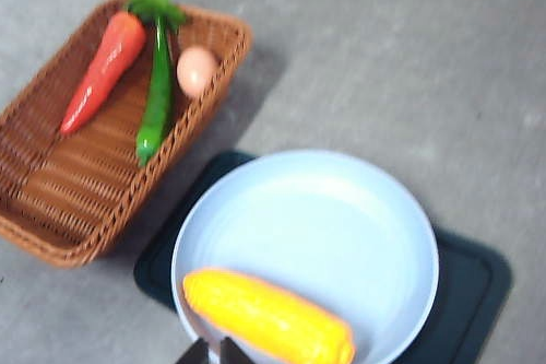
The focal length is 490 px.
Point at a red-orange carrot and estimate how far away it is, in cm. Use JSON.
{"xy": [106, 70], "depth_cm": 51.3}
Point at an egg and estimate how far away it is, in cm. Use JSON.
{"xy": [198, 70], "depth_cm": 47.9}
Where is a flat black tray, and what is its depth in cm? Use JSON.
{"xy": [465, 302], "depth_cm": 36.1}
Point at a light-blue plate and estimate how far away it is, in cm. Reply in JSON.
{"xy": [334, 224], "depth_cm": 41.2}
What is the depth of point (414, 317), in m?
0.342
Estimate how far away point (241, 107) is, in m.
0.511
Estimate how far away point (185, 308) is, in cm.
38.2
